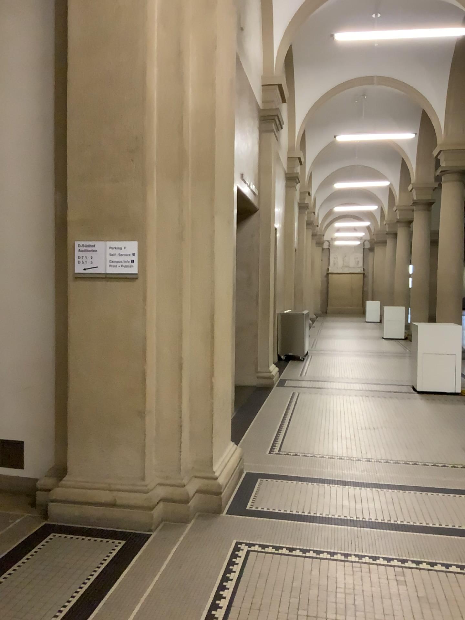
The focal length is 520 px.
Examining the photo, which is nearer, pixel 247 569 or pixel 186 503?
pixel 247 569

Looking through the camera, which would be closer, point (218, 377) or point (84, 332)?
point (84, 332)

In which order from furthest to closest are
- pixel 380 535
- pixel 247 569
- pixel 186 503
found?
pixel 186 503, pixel 380 535, pixel 247 569

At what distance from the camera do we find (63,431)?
142 inches

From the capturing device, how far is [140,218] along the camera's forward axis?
10.7 ft

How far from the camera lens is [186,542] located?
306cm

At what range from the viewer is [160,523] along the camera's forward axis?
10.7 ft

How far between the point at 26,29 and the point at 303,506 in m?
3.88

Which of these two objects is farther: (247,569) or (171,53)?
(171,53)

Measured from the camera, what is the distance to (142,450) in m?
3.34

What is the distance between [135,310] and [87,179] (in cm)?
90

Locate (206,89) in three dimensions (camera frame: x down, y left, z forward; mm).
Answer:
(-1481, 187, 3504)

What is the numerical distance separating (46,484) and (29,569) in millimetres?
804

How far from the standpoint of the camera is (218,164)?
3.52 metres

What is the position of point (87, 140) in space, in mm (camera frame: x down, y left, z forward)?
(-1073, 936, 3309)

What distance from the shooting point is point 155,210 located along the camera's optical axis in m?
3.32

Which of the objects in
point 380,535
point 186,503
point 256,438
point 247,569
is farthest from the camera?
point 256,438

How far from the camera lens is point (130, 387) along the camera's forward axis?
10.9ft

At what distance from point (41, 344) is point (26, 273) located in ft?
1.70

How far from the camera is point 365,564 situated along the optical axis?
2.84 meters

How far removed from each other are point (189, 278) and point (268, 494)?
168 centimetres

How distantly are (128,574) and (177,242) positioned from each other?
1.98 m

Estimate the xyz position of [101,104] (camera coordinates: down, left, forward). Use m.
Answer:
(-1.29, 0.84, 3.28)
